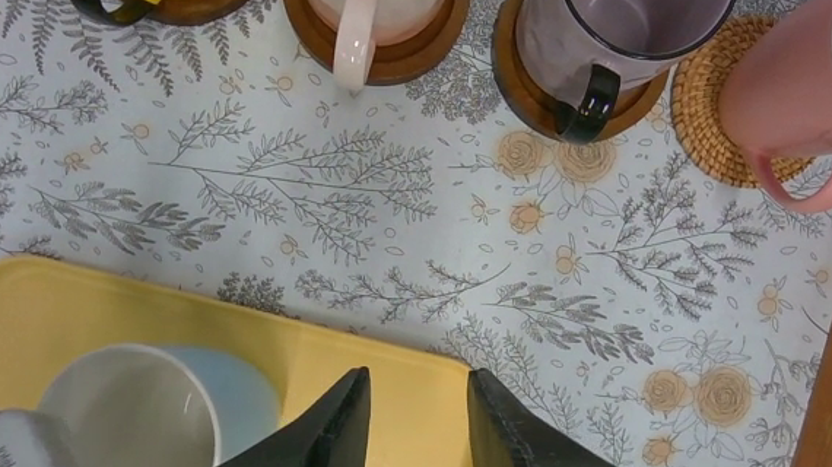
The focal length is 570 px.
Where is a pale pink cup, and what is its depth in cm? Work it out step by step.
Pixel: (803, 94)
Opposite edges: (801, 6), (801, 210)
Size in the image = 210 - 6 = 204 px
True size ≈ 10.0 cm
Distance from the camera = focal length · true size / size in the image = 570 · 10.0 / 204 = 27.9 cm
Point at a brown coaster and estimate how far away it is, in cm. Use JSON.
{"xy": [405, 60], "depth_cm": 33.0}
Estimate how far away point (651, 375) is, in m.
0.363
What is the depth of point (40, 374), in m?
0.329
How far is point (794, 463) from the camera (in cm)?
37.3
